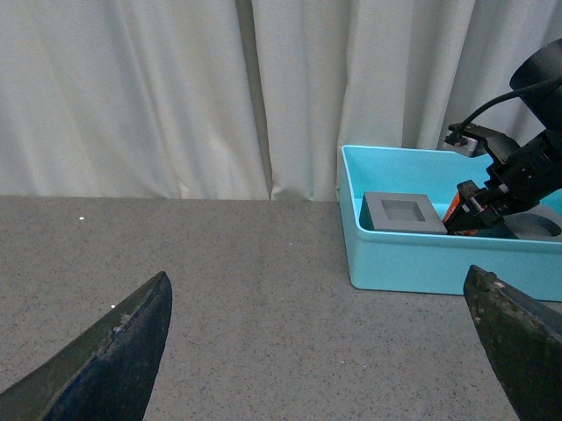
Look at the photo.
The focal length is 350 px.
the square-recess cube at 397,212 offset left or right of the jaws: Right 149 mm.
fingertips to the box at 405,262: 348 mm.
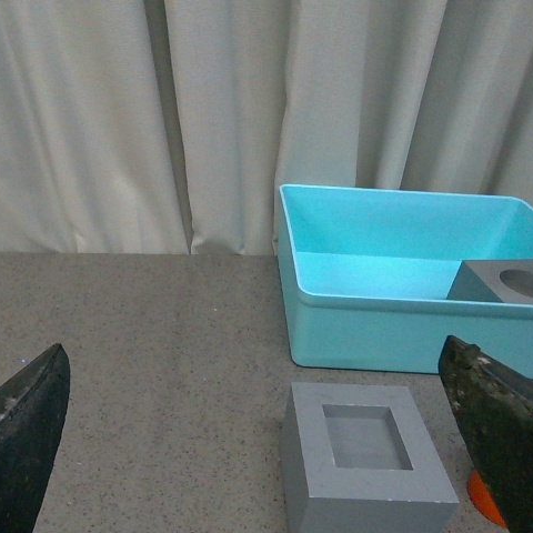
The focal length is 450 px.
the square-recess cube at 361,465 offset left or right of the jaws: Right 94 mm.
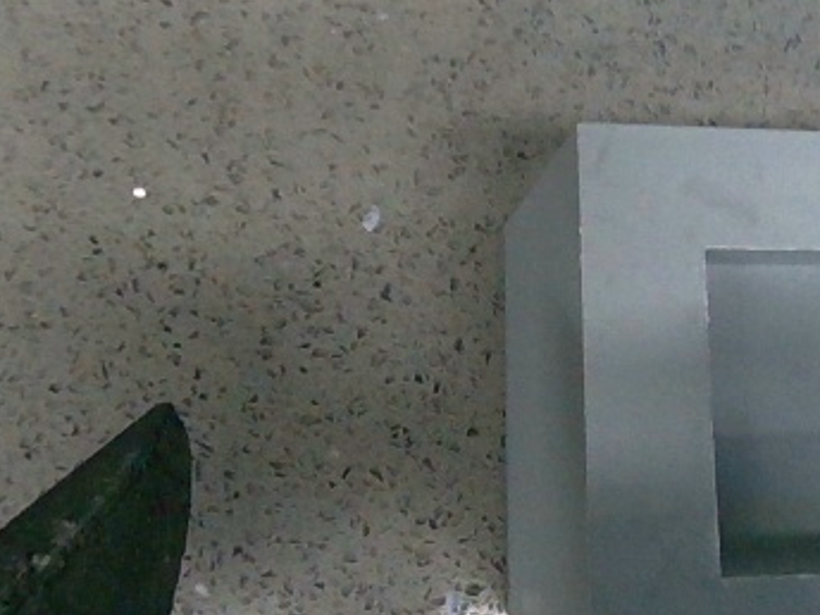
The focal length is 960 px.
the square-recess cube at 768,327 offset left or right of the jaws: Right 38 mm.
